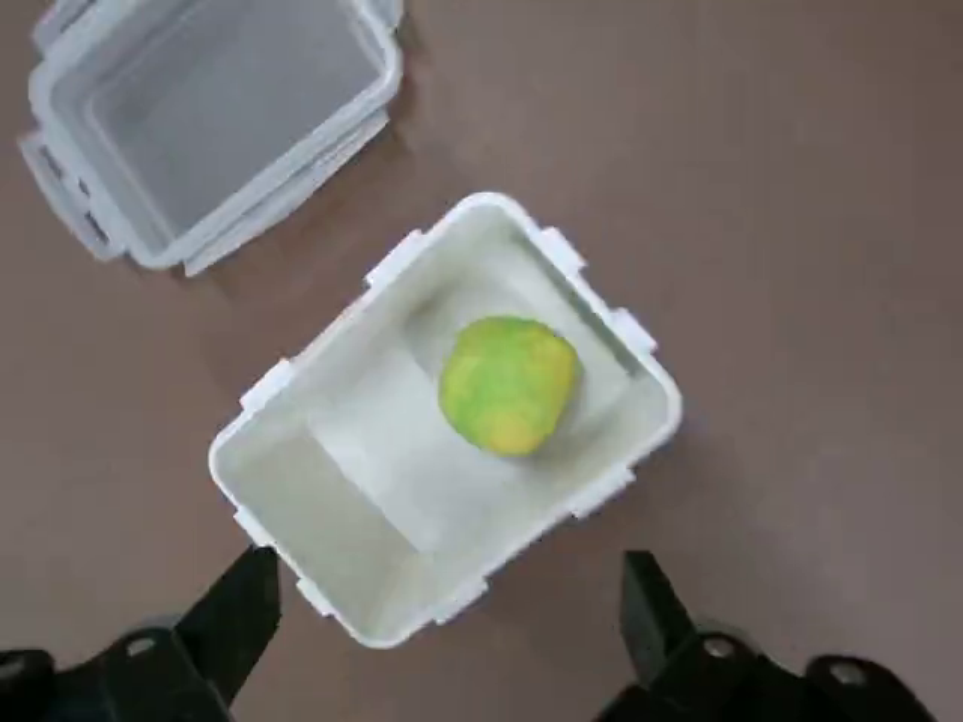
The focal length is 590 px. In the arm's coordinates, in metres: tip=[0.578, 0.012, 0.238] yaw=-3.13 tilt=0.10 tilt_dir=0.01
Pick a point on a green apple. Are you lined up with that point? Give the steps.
Green apple: at (509, 384)
Going straight down, the gripper lands at: (507, 418)
Gap right in the image ~ 0.001 m
Gap up in the image ~ 0.019 m
Image right, in the arm's axes = (cos(yaw), sin(yaw)) = (cos(-3.13), sin(-3.13)) = (-1.000, -0.012)
Image up, in the arm's axes = (-sin(yaw), cos(yaw)) = (0.012, -1.000)
Move = gap right * image right + gap up * image up = 0.001 * (-1.000, -0.012) + 0.019 * (0.012, -1.000) = (-0.001, -0.019) m
Target = tip + move = (0.578, 0.012) + (-0.001, -0.019) = (0.577, -0.007) m
Distance to move = sqrt((-0.001)**2 + (-0.019)**2) = 0.019 m
Lined up (within 0.02 m)? 0.019 < 0.02, so yes
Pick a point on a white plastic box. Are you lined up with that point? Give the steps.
White plastic box: at (357, 312)
Going straight down, the gripper lands at: (507, 418)
Gap right in the image ~ -0.071 m
Gap up in the image ~ 0.062 m
Image right, in the arm's axes = (cos(yaw), sin(yaw)) = (cos(-3.13), sin(-3.13)) = (-1.000, -0.012)
Image up, in the arm's axes = (-sin(yaw), cos(yaw)) = (0.012, -1.000)
Move = gap right * image right + gap up * image up = -0.071 * (-1.000, -0.012) + 0.062 * (0.012, -1.000) = (0.072, -0.061) m
Target = tip + move = (0.578, 0.012) + (0.072, -0.061) = (0.650, -0.049) m
Distance to move = sqrt(0.072**2 + (-0.061)**2) = 0.094 m
Lined up (within 0.02 m)? 0.094 >= 0.02, so no
